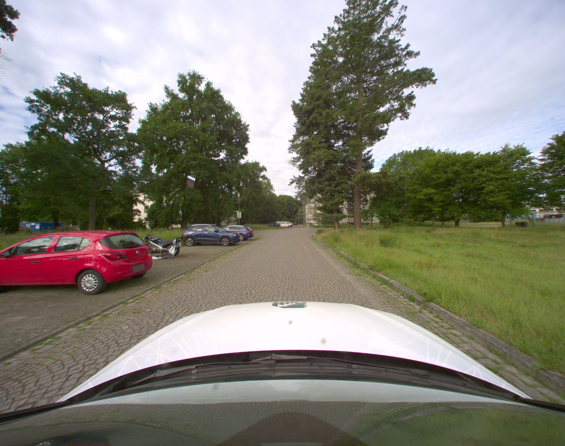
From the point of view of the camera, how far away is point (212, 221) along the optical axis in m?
59.0

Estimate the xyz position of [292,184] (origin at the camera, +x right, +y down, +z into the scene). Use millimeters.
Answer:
(913, -5625, 32501)

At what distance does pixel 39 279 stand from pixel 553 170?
34.7m

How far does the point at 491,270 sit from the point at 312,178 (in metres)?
22.7

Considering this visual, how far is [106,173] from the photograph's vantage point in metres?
27.1

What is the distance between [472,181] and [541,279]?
32022 millimetres

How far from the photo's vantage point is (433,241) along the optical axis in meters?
12.8

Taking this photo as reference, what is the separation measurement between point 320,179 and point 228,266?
23010mm

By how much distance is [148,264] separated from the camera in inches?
243

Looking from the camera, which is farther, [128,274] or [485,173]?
[485,173]

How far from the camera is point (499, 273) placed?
5460mm

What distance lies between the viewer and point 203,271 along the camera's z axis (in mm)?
7370

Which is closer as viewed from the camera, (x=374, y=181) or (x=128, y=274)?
(x=128, y=274)

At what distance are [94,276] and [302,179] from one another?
28685 millimetres

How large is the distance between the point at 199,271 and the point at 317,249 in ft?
23.4

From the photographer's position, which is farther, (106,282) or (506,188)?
(506,188)

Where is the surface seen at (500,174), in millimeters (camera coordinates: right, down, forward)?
(25613, -5592, 25260)

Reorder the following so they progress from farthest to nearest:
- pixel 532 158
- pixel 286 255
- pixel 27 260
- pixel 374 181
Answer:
1. pixel 532 158
2. pixel 374 181
3. pixel 286 255
4. pixel 27 260

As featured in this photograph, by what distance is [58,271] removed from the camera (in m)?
4.99

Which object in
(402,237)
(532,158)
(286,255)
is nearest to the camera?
(286,255)

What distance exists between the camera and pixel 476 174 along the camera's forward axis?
2573cm

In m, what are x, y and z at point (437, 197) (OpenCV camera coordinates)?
(20.58, -3.32, 28.88)

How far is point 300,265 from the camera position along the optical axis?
7.55 m
